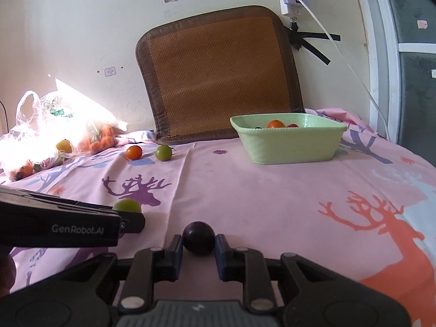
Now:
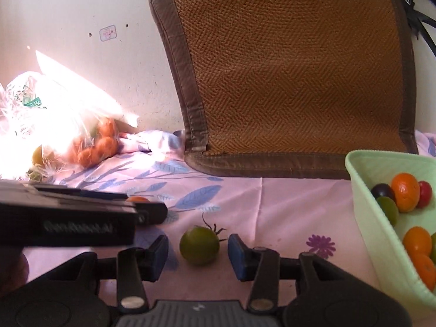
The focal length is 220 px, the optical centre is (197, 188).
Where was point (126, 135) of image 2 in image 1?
[119, 135]
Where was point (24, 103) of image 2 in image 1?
[51, 112]
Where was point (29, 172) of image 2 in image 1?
[54, 155]
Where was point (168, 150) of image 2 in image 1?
[147, 139]
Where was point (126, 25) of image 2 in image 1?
[122, 67]
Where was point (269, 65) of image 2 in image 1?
[201, 85]
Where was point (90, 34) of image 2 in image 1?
[98, 71]
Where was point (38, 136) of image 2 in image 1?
[61, 133]
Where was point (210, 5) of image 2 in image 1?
[169, 55]
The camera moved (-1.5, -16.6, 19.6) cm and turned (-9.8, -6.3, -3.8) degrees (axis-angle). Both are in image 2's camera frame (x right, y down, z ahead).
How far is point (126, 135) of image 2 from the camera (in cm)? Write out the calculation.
Match in image 1: (119, 135)
Lens distortion: too large to triangulate
Estimated depth ≈ 37.2 cm
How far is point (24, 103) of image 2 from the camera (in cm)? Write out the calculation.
Match in image 1: (51, 112)
Lens distortion: too large to triangulate
Estimated depth ≈ 29.4 cm
